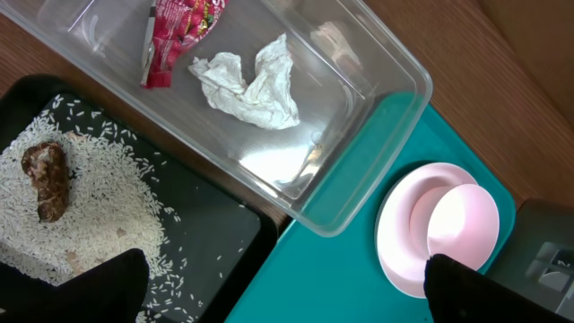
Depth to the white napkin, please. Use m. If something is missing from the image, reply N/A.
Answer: About 0.300 m.
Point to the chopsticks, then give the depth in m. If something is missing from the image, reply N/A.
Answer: N/A
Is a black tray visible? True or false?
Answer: true
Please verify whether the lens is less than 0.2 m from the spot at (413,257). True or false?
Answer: false
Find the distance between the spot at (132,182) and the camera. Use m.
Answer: Somewhere near 0.298 m.
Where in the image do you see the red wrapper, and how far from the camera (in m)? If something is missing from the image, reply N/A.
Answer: (179,26), 0.276 m
